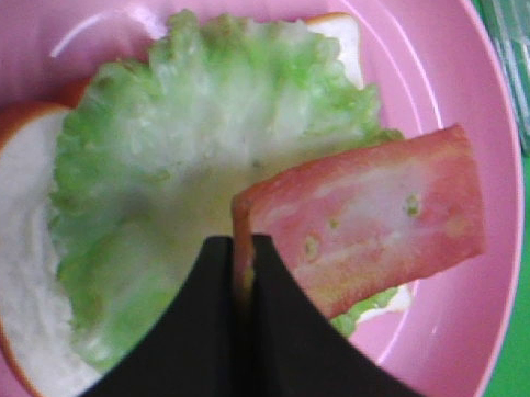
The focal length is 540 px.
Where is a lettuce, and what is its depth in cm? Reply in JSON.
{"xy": [234, 101], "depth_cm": 15.5}
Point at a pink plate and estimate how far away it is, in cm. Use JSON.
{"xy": [78, 2], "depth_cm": 14.7}
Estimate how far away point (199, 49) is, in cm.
15.2
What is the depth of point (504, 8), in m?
0.247
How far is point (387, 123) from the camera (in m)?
0.211
